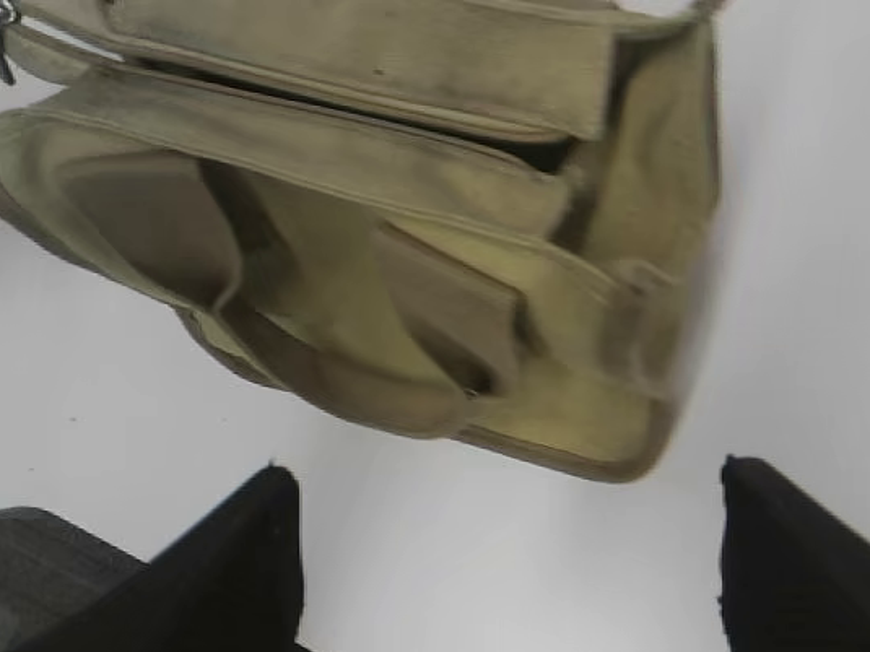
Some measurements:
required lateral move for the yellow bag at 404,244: Left
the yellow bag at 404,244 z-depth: 10.1 inches
